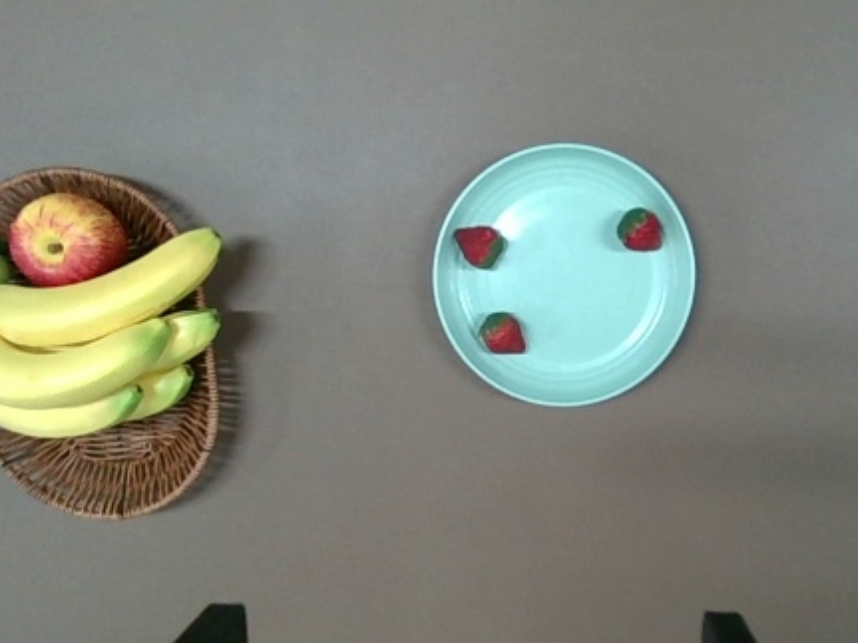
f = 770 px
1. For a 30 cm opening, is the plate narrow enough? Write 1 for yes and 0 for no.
1
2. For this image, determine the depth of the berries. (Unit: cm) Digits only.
58.0
